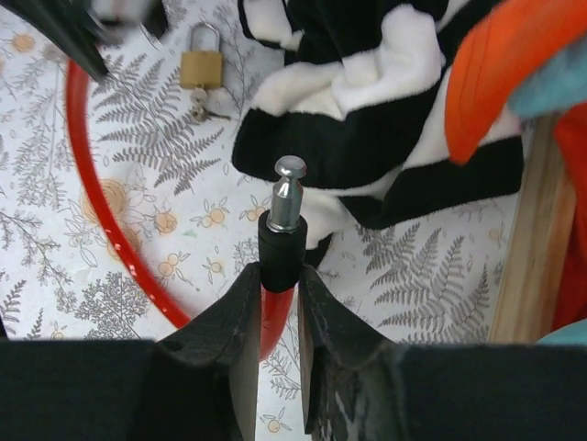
### Compute the depth of the spot at pixel x=183, y=346 in camera coordinates. (Unit: centimetres) No need to be exact.
Along the camera's viewing axis, the spot at pixel x=183, y=346 is 7 centimetres out.

### dist the spot at pixel x=378, y=286 to the spot at pixel x=342, y=219 (centimetres)? No need to be exact.
The direct distance between the spot at pixel x=378, y=286 and the spot at pixel x=342, y=219 works out to 7 centimetres.

### How far from the camera would you say the spot at pixel x=545, y=143 is (centimetres)? No need to be exact.
The spot at pixel x=545, y=143 sits 32 centimetres from the camera.

### Please verify whether the lens is less than 48 centimetres from the spot at pixel x=283, y=27.
Yes.

